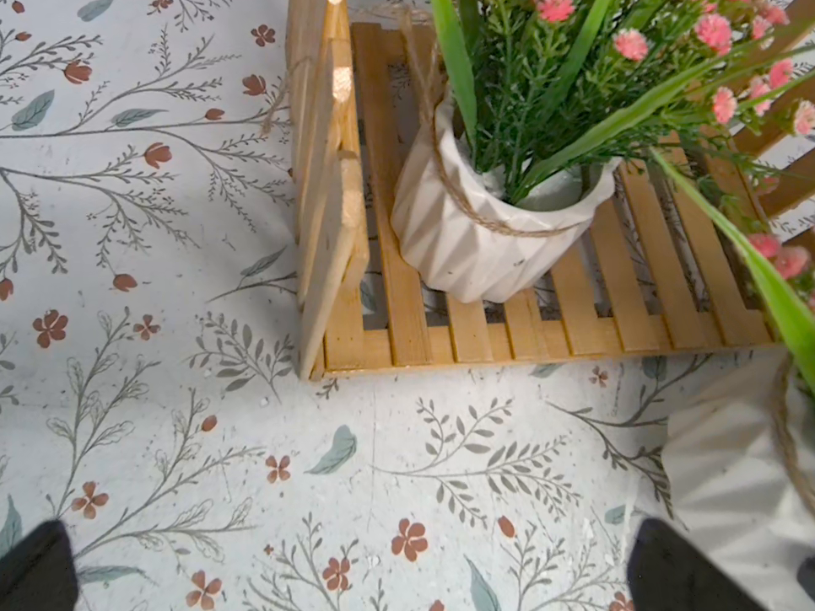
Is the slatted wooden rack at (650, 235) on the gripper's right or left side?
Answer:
Right!
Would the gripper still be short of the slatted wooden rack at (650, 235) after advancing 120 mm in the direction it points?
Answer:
yep
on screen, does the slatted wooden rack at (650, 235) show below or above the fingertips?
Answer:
Above
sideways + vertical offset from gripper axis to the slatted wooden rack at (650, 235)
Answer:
Right: 176 mm, down: 66 mm
